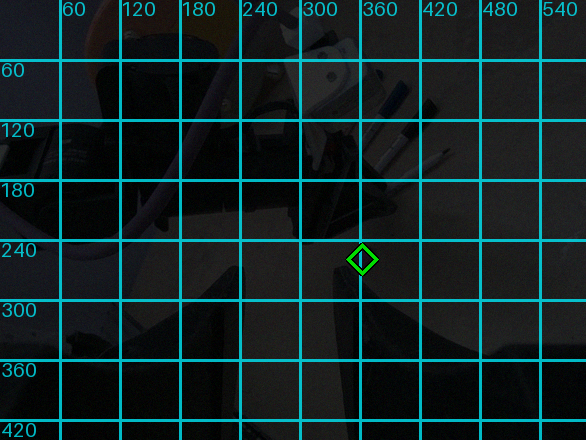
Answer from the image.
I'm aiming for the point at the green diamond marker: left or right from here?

right

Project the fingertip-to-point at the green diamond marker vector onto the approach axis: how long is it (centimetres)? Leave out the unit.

13.8

